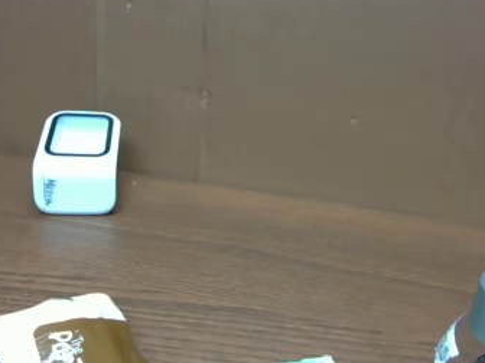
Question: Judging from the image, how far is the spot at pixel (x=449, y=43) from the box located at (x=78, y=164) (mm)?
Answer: 435

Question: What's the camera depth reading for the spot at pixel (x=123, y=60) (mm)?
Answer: 614

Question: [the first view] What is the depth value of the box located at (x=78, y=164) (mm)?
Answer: 516

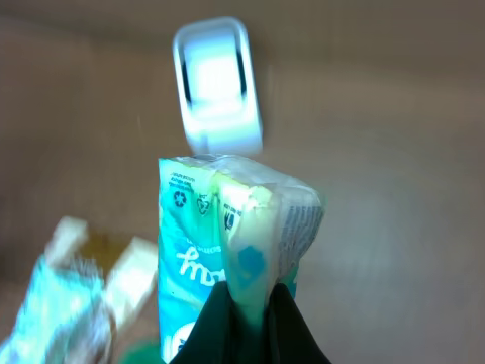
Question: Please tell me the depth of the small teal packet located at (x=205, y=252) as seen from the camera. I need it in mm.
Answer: 104

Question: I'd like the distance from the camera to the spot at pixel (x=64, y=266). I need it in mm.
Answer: 414

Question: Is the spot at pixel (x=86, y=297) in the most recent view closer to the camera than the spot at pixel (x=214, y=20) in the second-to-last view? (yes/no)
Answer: Yes

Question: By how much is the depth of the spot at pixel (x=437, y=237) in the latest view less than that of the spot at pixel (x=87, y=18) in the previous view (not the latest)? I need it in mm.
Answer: 252

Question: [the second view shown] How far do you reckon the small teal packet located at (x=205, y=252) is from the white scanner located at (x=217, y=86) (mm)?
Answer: 317

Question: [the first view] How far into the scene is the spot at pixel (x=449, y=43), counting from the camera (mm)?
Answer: 532

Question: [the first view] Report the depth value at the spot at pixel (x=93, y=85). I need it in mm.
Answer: 635

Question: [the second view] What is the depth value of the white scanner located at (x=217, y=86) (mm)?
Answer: 390

